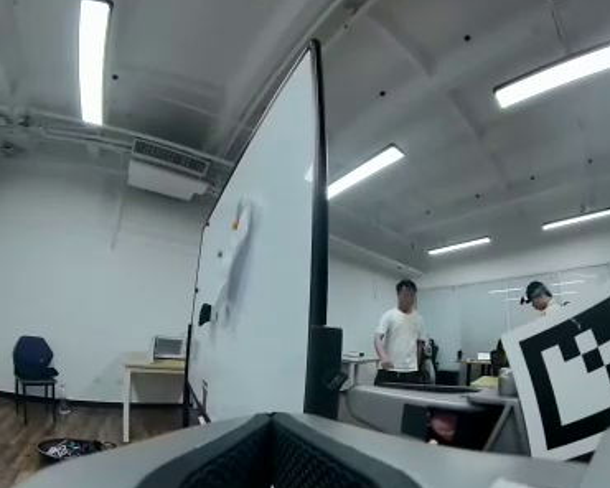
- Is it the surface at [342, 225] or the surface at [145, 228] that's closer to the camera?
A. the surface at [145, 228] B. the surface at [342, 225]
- A
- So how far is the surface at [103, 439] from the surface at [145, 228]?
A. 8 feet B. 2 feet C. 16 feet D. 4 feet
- A
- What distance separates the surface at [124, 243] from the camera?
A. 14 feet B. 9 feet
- B
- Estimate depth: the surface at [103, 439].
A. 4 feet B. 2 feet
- A
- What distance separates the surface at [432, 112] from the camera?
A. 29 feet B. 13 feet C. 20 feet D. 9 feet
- D
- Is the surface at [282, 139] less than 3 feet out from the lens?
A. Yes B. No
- A
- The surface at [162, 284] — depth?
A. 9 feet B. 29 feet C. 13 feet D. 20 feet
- A
